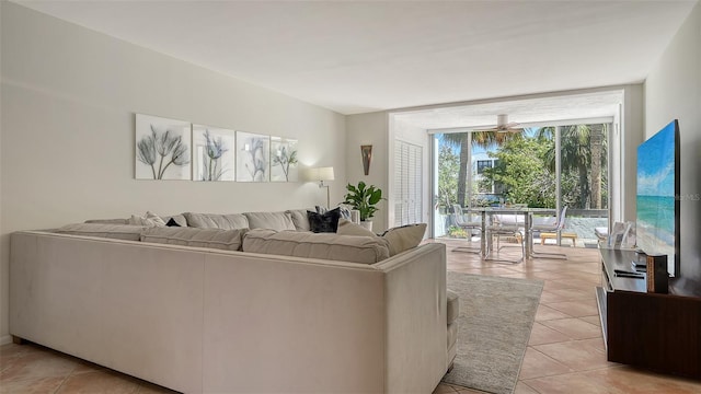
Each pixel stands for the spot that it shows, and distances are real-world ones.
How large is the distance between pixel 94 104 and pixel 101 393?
2333mm

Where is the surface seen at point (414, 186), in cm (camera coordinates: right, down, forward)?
(133, -22, 816)

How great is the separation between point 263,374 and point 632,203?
5283mm

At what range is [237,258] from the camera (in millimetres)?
1748

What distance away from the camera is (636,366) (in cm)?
233

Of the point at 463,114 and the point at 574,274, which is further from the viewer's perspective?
the point at 463,114

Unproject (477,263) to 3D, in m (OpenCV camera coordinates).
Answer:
(1.84, 0.96, 5.71)

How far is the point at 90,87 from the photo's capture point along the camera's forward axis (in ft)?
10.7

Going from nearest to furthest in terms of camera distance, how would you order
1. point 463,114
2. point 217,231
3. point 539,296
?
point 217,231 < point 539,296 < point 463,114

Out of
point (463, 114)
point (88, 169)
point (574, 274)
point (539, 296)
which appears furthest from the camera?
point (463, 114)

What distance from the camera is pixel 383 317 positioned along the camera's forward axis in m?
1.40

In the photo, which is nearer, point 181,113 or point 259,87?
point 181,113

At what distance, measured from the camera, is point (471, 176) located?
8180mm

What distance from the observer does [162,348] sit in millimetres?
1974

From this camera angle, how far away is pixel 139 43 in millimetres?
3555

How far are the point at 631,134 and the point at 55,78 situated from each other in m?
6.25

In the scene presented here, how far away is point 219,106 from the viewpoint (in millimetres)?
4512

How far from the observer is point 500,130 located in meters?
6.51

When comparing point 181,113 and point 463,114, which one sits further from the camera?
point 463,114

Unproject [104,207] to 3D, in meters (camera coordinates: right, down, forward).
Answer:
(-2.08, 0.09, 3.33)

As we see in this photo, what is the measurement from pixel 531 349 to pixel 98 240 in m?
2.81

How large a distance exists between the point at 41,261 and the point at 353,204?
437cm

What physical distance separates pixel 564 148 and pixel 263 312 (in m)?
7.37
